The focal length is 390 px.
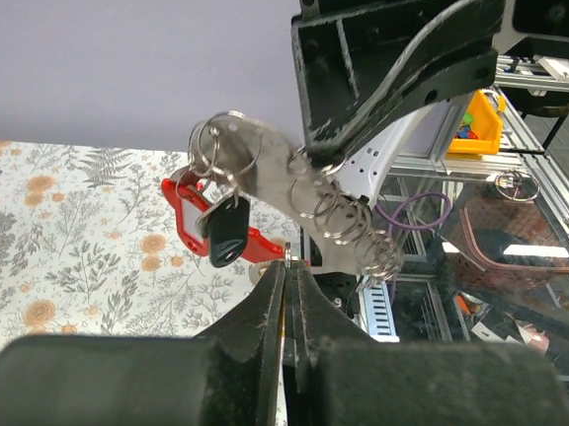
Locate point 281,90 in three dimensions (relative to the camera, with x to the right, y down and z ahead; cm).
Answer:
(-0.7, -24.3, 76.5)

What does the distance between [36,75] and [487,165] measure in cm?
94.9

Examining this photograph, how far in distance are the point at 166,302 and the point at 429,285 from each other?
1.345 ft

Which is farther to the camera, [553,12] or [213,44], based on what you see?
[213,44]

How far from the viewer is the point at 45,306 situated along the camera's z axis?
541mm

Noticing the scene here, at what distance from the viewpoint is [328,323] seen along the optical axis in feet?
0.275

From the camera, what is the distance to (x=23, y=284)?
1.844 feet

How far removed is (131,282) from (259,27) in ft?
1.580

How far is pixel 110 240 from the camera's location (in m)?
0.630

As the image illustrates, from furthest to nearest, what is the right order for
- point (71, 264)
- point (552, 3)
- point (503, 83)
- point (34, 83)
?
point (503, 83)
point (34, 83)
point (71, 264)
point (552, 3)

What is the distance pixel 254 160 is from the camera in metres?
0.149

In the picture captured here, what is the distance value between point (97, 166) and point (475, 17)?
734 mm

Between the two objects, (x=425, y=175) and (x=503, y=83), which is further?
(x=503, y=83)

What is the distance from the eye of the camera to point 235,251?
0.578 ft

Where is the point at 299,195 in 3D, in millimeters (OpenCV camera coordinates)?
(6, -7, 156)

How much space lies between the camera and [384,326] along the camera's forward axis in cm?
55.4

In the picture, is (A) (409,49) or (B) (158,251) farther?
(B) (158,251)

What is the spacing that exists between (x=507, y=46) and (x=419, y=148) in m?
0.660

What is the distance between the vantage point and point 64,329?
0.518m

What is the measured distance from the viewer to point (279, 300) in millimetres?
101

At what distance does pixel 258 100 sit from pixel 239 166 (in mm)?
666

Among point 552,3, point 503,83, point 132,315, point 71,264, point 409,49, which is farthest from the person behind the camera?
point 503,83

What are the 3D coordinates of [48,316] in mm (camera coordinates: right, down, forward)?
(-326, 143, 530)
